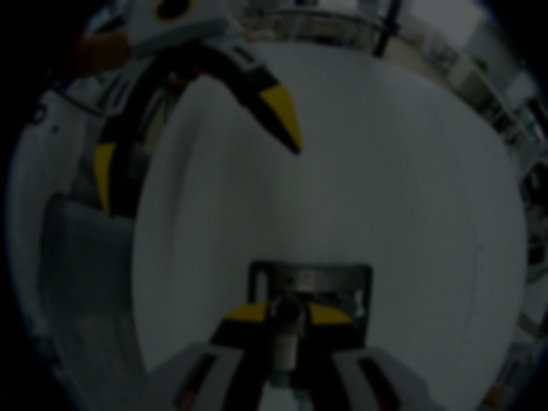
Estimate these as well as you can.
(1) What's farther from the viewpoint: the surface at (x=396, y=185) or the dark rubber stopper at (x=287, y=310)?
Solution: Probably the surface at (x=396, y=185).
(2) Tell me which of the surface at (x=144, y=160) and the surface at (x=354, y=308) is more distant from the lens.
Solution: That would be the surface at (x=144, y=160).
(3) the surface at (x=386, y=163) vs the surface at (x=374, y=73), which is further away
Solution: The surface at (x=374, y=73).
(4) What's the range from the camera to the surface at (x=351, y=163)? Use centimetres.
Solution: 21.7 centimeters.
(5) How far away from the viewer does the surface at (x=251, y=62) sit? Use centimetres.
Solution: The surface at (x=251, y=62) sits about 9.1 centimeters away.
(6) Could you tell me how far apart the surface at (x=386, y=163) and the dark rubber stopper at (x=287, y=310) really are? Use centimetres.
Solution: Around 22.6 centimeters, point to point.
